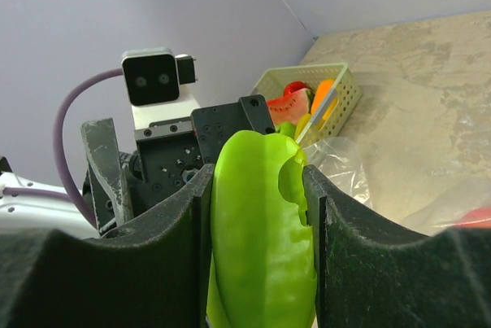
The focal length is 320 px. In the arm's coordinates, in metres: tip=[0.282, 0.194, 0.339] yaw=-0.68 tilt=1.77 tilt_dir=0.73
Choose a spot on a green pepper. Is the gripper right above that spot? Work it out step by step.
Green pepper: at (258, 247)
Going straight down, the gripper lands at: (261, 170)
Offset right in the picture ≈ 0.001 m
Offset up in the picture ≈ -0.041 m
Picture right, in the arm's axes = (cos(yaw), sin(yaw)) = (cos(-0.68), sin(-0.68)) = (0.778, -0.629)
Picture up, in the arm's axes = (-sin(yaw), cos(yaw)) = (0.629, 0.778)
Move = offset right × picture right + offset up × picture up = 0.001 × (0.778, -0.629) + (-0.041) × (0.629, 0.778) = (-0.025, -0.033) m
Goal = tip + move = (0.282, 0.194) + (-0.025, -0.033) = (0.257, 0.161) m
Distance to move = √((-0.025)² + (-0.033)²) = 0.041 m
Lined up (within 0.02 m)? 0.041 ≥ 0.02, so no
